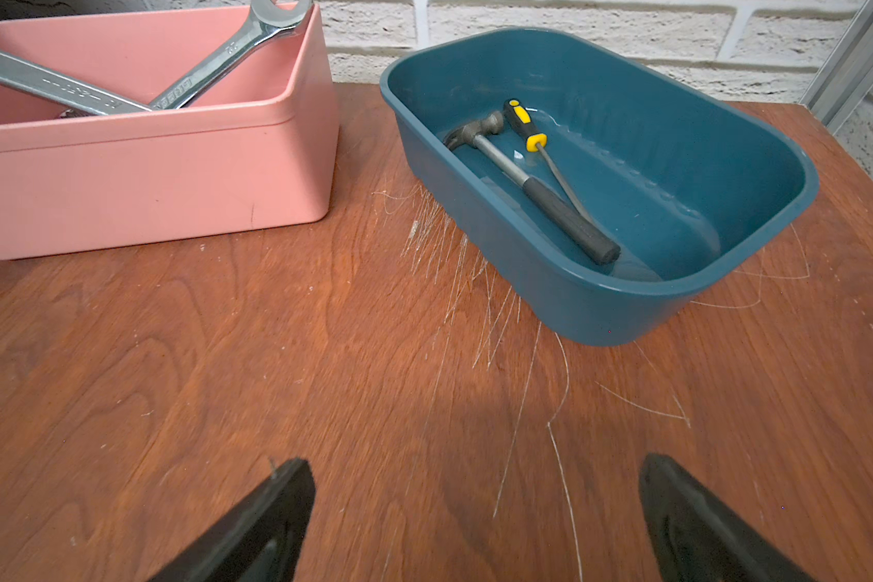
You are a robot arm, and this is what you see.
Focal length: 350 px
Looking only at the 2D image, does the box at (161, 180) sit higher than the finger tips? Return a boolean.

True.

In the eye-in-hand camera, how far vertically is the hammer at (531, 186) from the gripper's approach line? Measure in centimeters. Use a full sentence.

In the end effector frame, the vertical misalignment between the approach axis and the hammer at (531, 186) is 3.5cm up.

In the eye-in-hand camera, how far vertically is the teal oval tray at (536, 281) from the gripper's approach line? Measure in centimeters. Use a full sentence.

In the end effector frame, the vertical misalignment between the approach axis and the teal oval tray at (536, 281) is 1.2cm up.

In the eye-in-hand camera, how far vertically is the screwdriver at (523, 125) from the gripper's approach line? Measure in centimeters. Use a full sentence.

In the end effector frame, the vertical misalignment between the approach axis and the screwdriver at (523, 125) is 6.8cm up.

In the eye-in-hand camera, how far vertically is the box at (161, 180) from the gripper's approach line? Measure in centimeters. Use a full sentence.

In the end effector frame, the vertical misalignment between the approach axis and the box at (161, 180) is 4.8cm up.

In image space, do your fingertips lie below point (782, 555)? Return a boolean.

False.

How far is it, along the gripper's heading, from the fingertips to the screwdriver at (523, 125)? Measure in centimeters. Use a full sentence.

In the gripper's forward direction, the gap from the tips to the screwdriver at (523, 125) measures 25.7cm.

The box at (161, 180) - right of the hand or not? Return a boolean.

False

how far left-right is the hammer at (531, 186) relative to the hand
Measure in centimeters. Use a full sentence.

Compared with the fingertips, the hammer at (531, 186) sits off to the side by 3.3cm to the right.

